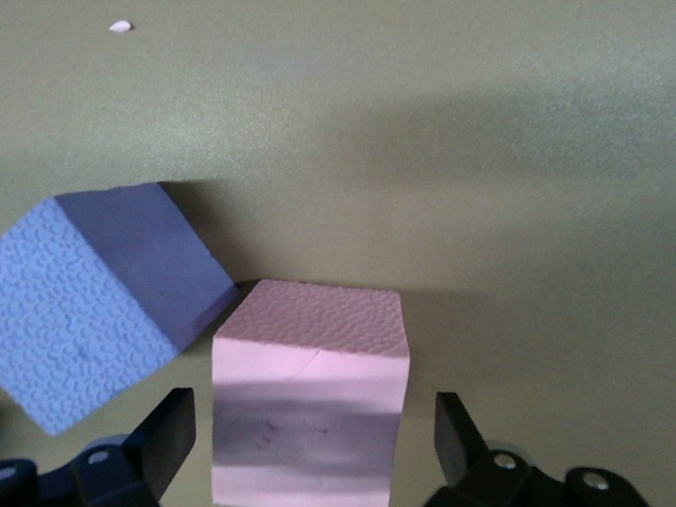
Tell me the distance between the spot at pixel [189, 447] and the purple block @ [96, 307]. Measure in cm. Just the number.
6.1
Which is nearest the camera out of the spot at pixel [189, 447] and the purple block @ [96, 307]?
purple block @ [96, 307]
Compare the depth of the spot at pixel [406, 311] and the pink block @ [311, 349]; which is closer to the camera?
pink block @ [311, 349]
